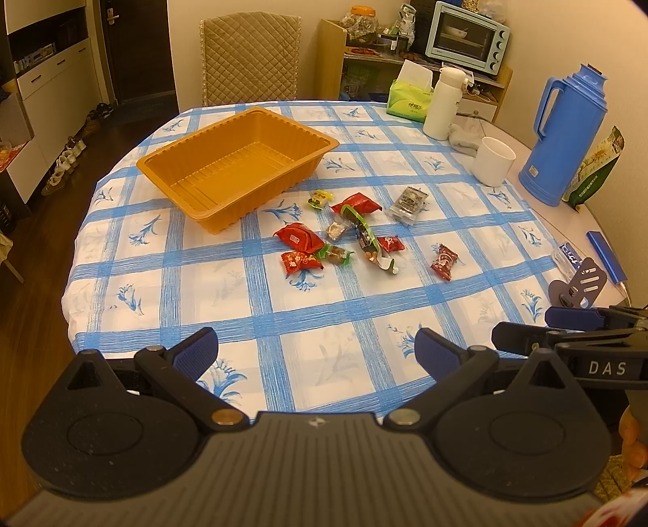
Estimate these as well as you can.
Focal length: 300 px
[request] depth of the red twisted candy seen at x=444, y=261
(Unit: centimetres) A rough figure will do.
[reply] Approx. 40cm.
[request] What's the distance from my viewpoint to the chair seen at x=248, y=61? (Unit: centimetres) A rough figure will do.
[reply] Approx. 108cm.
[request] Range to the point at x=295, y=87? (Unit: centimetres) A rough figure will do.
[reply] Approx. 122cm.
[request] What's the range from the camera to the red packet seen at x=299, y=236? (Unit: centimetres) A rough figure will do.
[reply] Approx. 39cm.
